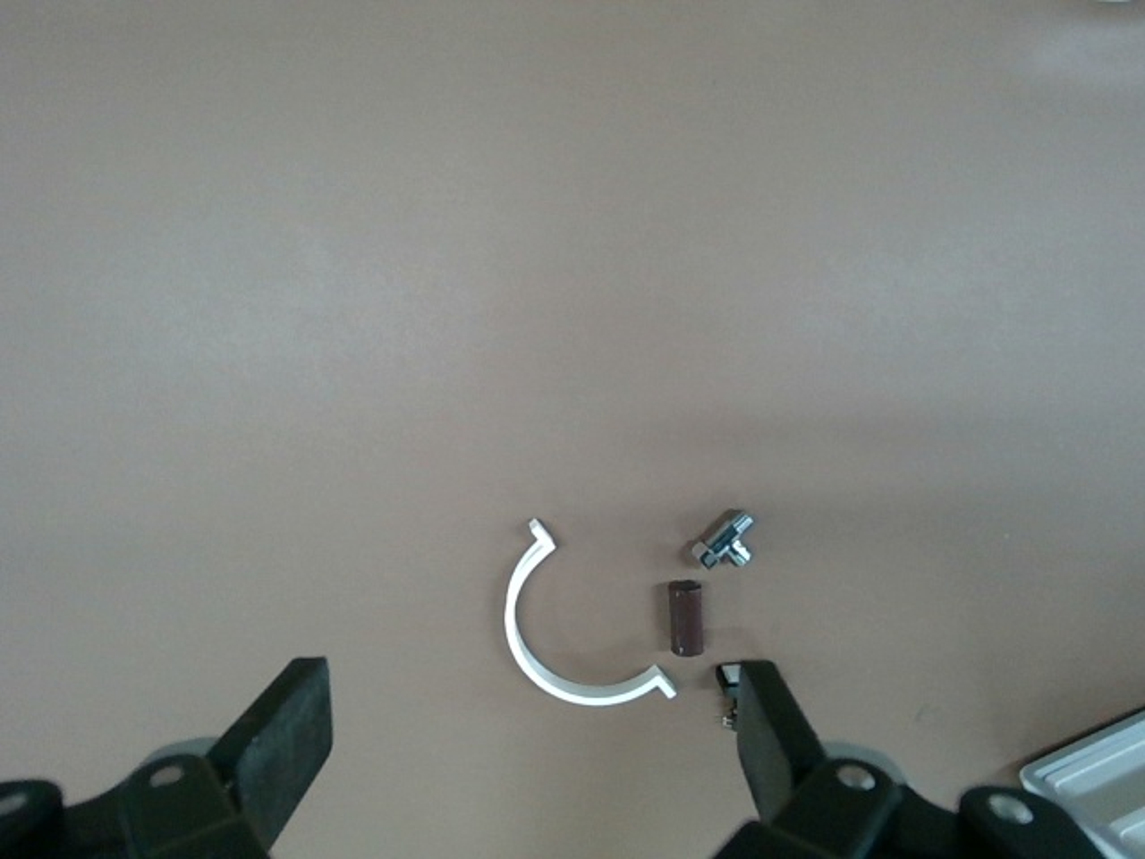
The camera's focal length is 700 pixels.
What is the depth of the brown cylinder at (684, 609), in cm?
60.7
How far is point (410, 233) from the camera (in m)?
0.58
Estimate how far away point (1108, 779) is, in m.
0.64
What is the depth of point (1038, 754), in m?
0.66
